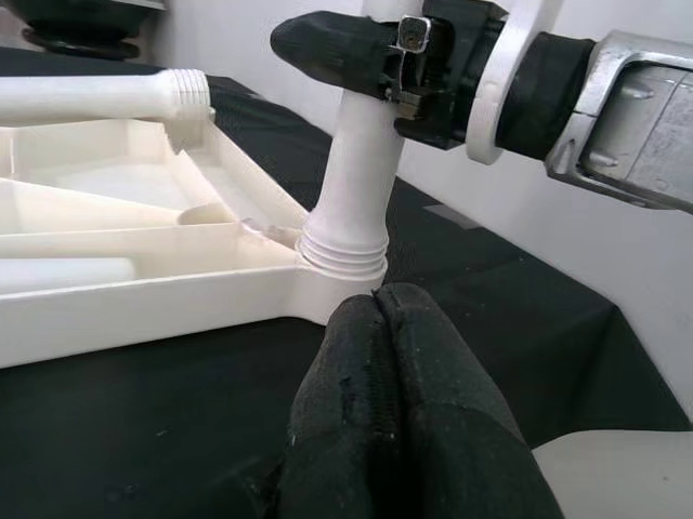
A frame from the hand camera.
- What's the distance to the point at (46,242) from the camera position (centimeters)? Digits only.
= 24.2
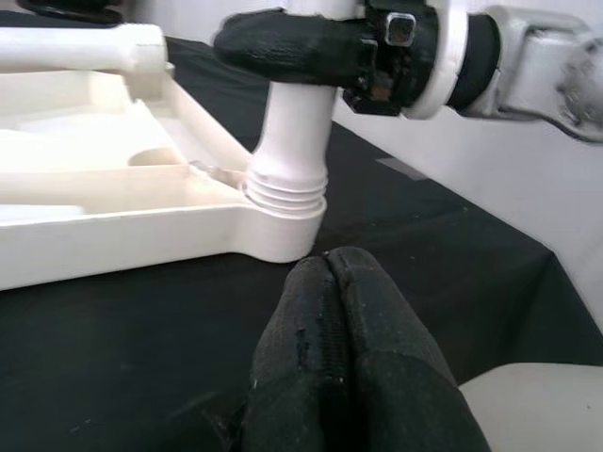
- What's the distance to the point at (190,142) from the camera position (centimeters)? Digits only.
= 40.1
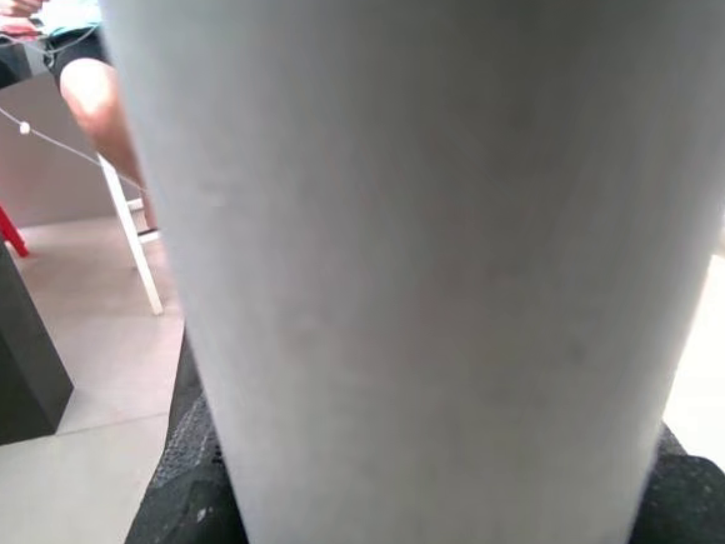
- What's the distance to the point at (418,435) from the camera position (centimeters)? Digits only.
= 5.3
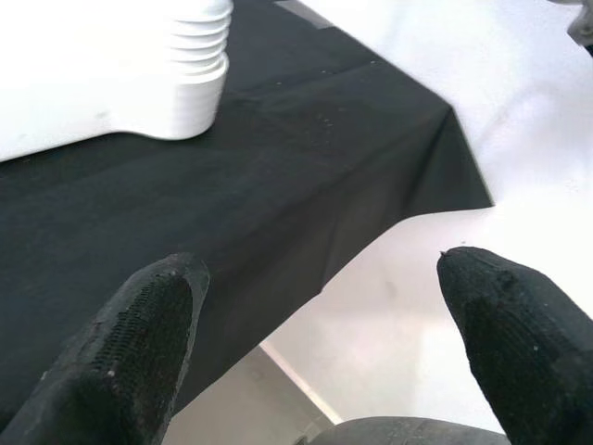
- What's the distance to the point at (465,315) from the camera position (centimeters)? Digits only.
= 8.6
